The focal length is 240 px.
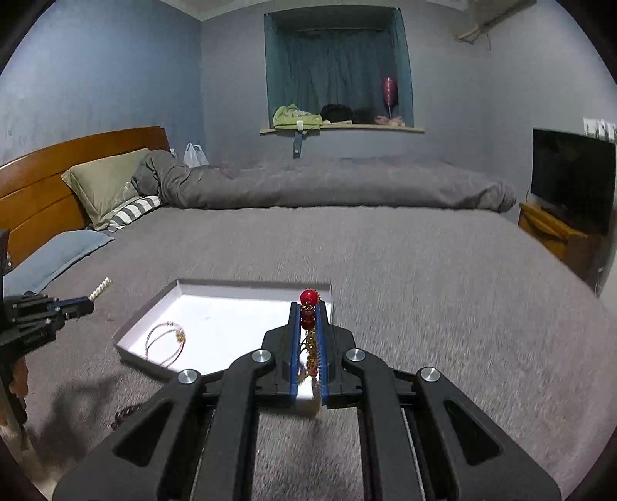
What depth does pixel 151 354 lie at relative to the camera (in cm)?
26.7

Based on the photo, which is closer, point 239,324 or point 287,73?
point 239,324

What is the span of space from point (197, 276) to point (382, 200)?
2.067ft

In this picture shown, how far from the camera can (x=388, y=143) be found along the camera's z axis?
6.647ft

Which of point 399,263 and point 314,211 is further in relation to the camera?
point 314,211

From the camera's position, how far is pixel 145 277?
1.556 feet

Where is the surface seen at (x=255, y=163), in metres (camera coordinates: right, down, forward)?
(-0.324, -0.573, 1.431)

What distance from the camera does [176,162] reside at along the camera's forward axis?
1084 mm

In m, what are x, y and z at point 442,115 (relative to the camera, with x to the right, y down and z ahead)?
(1.336, -1.344, 1.747)

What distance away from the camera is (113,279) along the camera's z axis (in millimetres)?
469

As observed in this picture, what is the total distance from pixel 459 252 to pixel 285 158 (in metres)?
2.093

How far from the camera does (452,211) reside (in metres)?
0.701

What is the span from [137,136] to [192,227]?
4.093 feet

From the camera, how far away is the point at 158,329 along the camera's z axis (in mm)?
318

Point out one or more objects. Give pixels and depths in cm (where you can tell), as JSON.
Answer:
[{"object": "dark bead strand", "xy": [125, 414]}, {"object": "rolled duvet", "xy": [328, 189], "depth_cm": 81.8}, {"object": "grey cover", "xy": [424, 270], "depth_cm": 41.4}, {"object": "TV", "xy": [571, 177]}]

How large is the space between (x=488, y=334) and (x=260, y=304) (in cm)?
35.0

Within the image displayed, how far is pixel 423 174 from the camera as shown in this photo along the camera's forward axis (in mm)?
799
